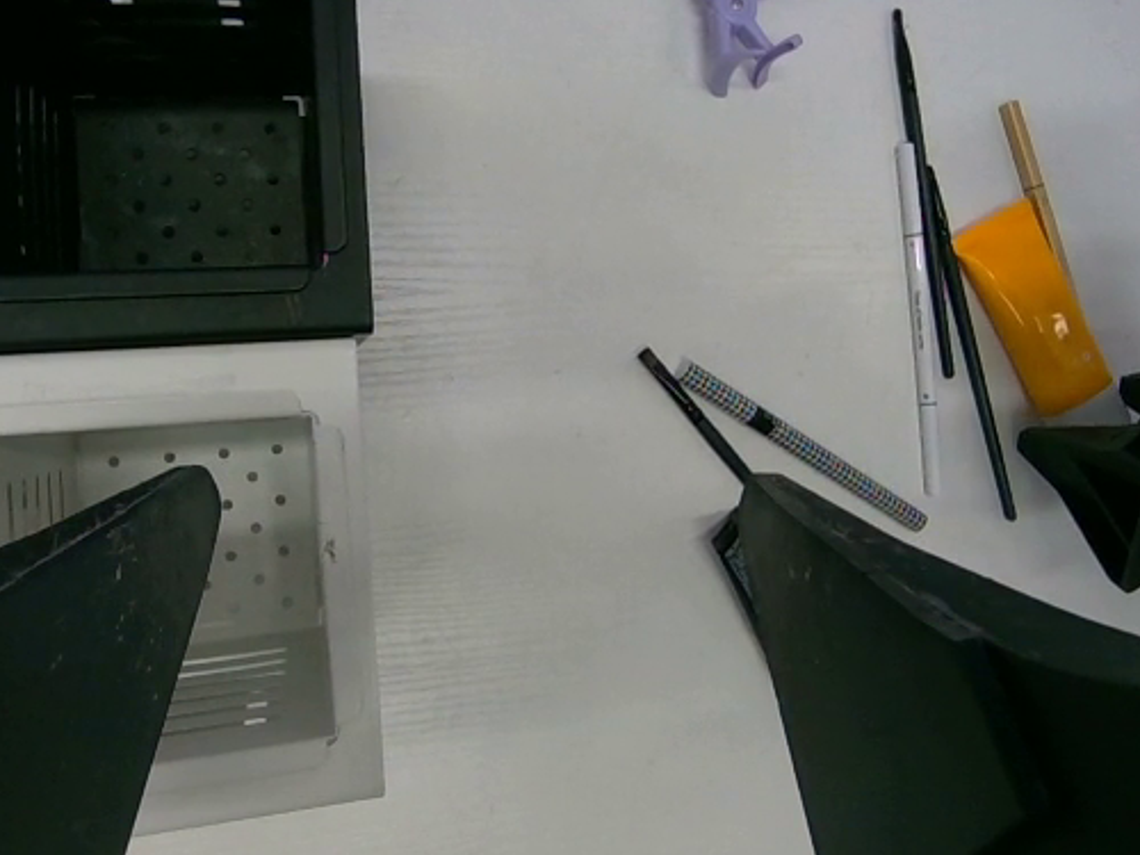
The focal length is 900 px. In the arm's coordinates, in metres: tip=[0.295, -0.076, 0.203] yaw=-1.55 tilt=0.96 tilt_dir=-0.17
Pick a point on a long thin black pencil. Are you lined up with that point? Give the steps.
Long thin black pencil: pixel (938, 240)
Where the gripper would land, going straight down: (367, 457)
Error right in the image: about 0.243 m
Error up in the image: about 0.092 m
Image right, in the arm's axes = (cos(yaw), sin(yaw)) = (cos(-1.55), sin(-1.55)) = (0.021, -1.000)
Image up, in the arm's axes = (-sin(yaw), cos(yaw)) = (1.000, 0.021)
Move = error right * image right + error up * image up = 0.243 * (0.021, -1.000) + 0.092 * (1.000, 0.021) = (0.097, -0.241) m
Target = tip + move = (0.295, -0.076) + (0.097, -0.241) = (0.392, -0.317) m
Distance to move = sqrt(0.097^2 + (-0.241)^2) = 0.260 m
Lined up (within 0.02 m)? 0.260 >= 0.02, so no
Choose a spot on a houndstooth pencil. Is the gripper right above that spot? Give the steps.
Houndstooth pencil: pixel (698, 381)
Where the gripper would land, going straight down: (367, 457)
Error right in the image: about 0.129 m
Error up in the image: about 0.029 m
Image right, in the arm's axes = (cos(yaw), sin(yaw)) = (cos(-1.55), sin(-1.55)) = (0.021, -1.000)
Image up, in the arm's axes = (-sin(yaw), cos(yaw)) = (1.000, 0.021)
Move = error right * image right + error up * image up = 0.129 * (0.021, -1.000) + 0.029 * (1.000, 0.021) = (0.032, -0.128) m
Target = tip + move = (0.295, -0.076) + (0.032, -0.128) = (0.327, -0.204) m
Distance to move = sqrt(0.032^2 + (-0.128)^2) = 0.132 m
Lined up (within 0.02 m)? 0.132 >= 0.02, so no
